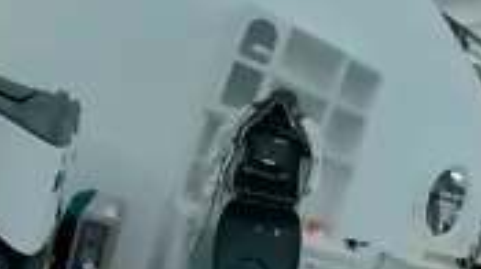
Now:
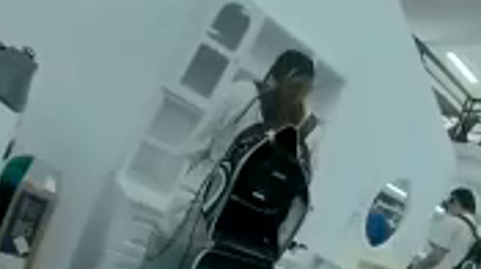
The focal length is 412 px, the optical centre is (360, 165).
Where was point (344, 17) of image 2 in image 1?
[372, 14]
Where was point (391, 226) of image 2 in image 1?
[455, 214]
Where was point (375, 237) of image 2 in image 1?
[439, 227]
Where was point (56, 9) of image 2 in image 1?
[96, 53]
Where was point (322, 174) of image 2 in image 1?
[368, 169]
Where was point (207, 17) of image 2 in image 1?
[237, 36]
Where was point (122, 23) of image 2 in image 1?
[159, 56]
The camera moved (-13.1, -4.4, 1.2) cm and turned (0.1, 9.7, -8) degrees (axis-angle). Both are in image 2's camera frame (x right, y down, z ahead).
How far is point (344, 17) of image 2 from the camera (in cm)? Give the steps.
In image 1: (372, 14)
Lens distortion: too large to triangulate
Estimated depth ≈ 270.8 cm
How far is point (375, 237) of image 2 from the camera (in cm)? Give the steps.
In image 1: (439, 227)
Lens distortion: small
Corrected for the turn = (439, 227) rotated by (-0.1, -9.7, 8) degrees = (359, 232)
Disparity in x = 359 − 375 = -16 px
Pixels from centre = 359 − 360 = -1 px
Depth = (focal length × move right − pixels from centre × move ahead) / disparity = (412 × (-13.1) − (-1) × 1.2) / (-16) = (-5397.2 − (-1.2)) / (-16) = -5396 / (-16) = 337.2 cm
